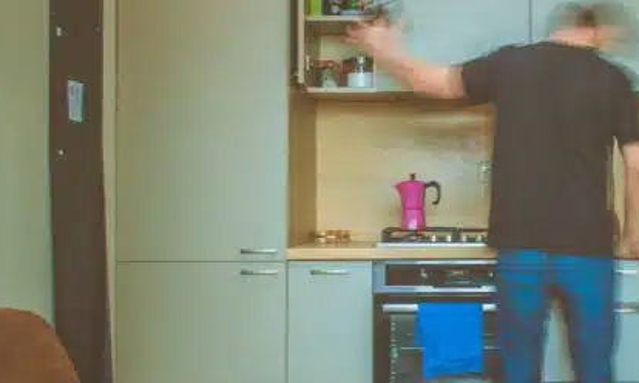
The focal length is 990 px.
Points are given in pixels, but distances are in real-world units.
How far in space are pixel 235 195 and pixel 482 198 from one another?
108 centimetres

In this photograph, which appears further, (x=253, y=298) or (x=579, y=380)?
(x=253, y=298)

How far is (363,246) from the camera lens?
12.2 ft

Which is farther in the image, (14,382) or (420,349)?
(420,349)

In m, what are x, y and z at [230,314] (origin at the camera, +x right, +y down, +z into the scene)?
(-0.31, 0.44, 3.61)

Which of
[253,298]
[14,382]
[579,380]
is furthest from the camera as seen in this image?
[253,298]

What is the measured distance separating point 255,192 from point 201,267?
329 millimetres

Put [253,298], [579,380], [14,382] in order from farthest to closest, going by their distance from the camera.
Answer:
[253,298] → [579,380] → [14,382]

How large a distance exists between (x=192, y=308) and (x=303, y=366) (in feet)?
1.46

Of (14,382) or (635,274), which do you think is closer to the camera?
(14,382)

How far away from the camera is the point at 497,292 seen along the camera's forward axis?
123 inches

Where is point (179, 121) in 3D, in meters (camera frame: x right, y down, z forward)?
(-0.49, -0.25, 3.67)

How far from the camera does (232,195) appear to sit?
11.9 feet

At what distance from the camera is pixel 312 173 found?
13.6 ft

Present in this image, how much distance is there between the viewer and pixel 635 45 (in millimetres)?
3702

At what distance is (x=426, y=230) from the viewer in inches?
153

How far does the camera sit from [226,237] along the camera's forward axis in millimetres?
3633

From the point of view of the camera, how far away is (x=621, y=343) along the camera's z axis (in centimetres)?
344

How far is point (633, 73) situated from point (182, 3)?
171cm

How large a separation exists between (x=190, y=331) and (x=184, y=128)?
28.3 inches

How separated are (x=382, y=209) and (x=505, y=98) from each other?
115cm

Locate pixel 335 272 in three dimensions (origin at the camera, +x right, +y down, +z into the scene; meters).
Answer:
(0.06, 0.29, 3.56)

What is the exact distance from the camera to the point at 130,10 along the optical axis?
369cm
